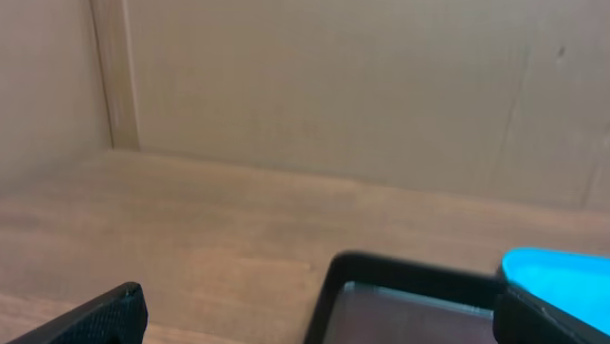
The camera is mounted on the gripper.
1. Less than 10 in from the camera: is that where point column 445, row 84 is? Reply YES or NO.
NO
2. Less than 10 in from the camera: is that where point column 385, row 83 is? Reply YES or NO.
NO
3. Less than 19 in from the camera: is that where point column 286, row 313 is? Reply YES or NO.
YES
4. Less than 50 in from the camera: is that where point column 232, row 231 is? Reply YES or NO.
YES
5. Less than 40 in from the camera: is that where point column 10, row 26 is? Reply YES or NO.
YES
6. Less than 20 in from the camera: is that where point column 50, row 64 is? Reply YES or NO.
NO
